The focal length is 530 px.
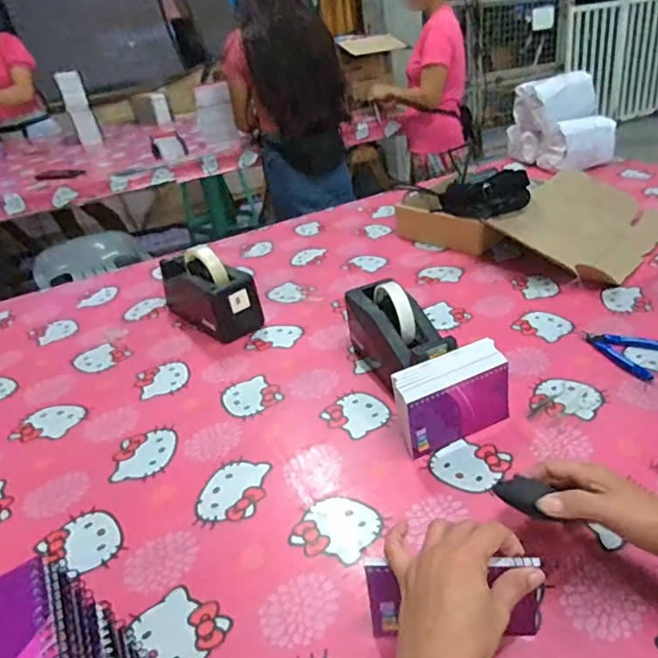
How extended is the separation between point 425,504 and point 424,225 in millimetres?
662

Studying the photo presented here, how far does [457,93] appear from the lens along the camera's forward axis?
202.6 centimetres

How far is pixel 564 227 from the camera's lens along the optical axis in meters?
0.956

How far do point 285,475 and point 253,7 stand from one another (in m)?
1.727

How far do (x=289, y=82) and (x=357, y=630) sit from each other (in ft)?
5.582

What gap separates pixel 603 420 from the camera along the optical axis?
580 millimetres

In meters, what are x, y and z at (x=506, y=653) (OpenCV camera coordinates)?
(0.139, 0.252, 0.393)

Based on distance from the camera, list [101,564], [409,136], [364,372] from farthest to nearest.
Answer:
[409,136] > [364,372] > [101,564]

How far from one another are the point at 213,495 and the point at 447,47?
1.863 metres

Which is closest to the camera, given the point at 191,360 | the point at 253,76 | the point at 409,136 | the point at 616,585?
the point at 616,585

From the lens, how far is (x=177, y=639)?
1.511ft

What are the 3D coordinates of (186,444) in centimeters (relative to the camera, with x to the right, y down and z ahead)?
(-16.9, 14.1, 67.0)

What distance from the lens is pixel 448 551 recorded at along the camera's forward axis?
35.9 centimetres

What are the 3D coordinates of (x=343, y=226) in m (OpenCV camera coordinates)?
(0.041, -0.238, 1.239)

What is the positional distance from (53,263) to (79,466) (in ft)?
6.066

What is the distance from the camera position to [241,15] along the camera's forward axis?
1859 mm

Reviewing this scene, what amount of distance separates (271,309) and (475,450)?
0.468 metres

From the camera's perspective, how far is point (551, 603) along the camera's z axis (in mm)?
418

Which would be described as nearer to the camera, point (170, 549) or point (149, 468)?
point (170, 549)

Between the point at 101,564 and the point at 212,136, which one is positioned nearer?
the point at 101,564

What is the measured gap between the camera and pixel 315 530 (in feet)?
1.738

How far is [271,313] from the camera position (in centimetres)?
91.7

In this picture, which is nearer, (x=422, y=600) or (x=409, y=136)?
(x=422, y=600)
